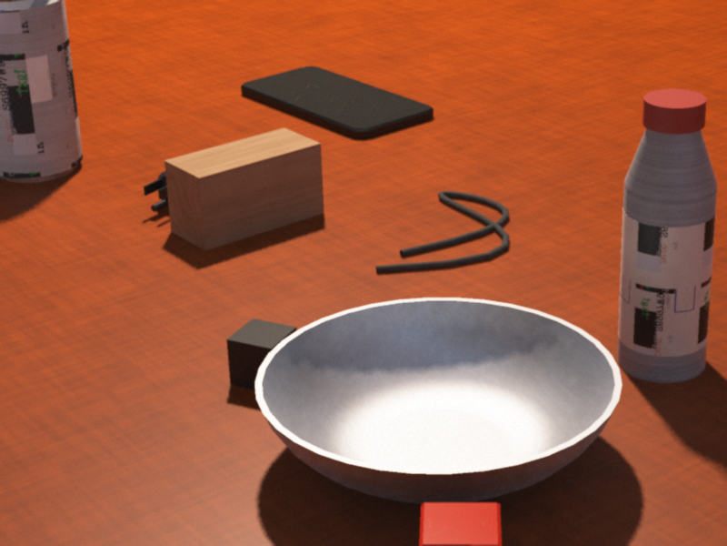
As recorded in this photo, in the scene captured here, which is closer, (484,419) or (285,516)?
(285,516)

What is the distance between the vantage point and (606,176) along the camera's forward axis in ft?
3.45

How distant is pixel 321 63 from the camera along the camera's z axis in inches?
51.81

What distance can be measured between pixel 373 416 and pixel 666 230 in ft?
0.56

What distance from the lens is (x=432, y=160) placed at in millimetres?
1091

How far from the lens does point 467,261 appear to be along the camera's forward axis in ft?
3.03

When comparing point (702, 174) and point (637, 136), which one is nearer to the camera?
point (702, 174)

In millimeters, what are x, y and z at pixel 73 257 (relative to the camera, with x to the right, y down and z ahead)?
(-181, -10, 957)

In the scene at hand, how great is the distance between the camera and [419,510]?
68.6cm

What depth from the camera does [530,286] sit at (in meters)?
0.90

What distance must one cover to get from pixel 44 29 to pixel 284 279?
26.6cm

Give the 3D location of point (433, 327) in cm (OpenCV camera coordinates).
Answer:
(3.6, 2.8, 78.7)

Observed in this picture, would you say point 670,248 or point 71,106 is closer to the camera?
point 670,248

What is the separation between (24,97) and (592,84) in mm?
458

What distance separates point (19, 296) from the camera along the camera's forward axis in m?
0.91

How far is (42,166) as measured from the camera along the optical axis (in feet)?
3.50

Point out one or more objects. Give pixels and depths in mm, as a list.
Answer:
- bottle (667,242): 753 mm

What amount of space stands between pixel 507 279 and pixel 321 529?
10.78 inches
